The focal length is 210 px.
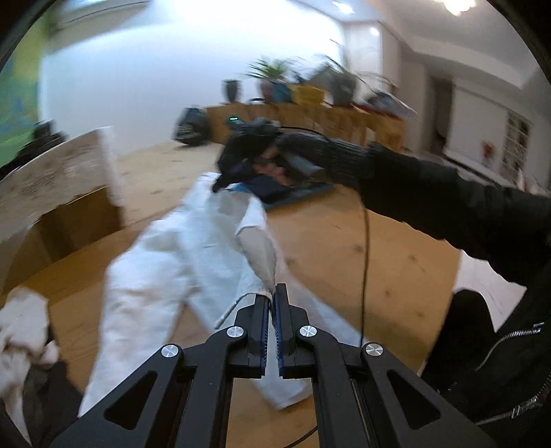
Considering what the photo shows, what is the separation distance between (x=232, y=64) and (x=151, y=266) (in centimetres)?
206.3

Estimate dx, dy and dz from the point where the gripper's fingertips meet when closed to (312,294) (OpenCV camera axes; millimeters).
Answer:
(69, 72, 219)

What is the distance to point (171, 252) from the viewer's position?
0.389m

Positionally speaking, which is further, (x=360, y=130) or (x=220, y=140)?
(x=220, y=140)

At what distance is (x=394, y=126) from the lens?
57.2cm

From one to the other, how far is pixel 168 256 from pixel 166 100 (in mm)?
1706

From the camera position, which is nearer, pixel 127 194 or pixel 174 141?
pixel 127 194

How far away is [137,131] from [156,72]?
1.805 feet

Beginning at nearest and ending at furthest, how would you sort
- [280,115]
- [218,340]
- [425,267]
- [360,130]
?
[218,340], [425,267], [360,130], [280,115]

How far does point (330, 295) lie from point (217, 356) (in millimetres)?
311

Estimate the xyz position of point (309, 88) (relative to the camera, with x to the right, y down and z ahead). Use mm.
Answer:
(153, -592, 717)

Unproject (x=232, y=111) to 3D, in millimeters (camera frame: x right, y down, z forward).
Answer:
(-239, -726, 1114)

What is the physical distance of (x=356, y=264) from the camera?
1.332 feet

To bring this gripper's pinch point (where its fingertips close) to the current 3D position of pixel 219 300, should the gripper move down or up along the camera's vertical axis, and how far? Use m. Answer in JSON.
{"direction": "down", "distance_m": 0.073}

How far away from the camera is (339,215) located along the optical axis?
1.837 feet

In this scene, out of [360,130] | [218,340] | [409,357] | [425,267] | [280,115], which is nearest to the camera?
[218,340]

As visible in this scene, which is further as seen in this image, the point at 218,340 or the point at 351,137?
the point at 351,137

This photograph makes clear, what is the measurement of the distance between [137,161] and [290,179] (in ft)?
4.134

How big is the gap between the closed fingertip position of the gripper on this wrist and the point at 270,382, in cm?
18.2

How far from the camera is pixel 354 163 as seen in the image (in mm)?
262

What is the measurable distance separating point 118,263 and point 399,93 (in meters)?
4.664

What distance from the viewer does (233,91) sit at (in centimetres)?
122.6

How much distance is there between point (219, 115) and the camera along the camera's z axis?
124.1cm

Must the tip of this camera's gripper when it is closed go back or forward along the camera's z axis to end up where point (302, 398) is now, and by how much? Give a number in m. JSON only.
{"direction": "forward", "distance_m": 0.073}

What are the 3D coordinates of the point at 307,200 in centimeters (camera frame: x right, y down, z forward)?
(10.4, -9.5, 62.4)

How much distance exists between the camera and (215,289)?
1.084ft

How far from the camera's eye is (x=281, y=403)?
0.200 metres
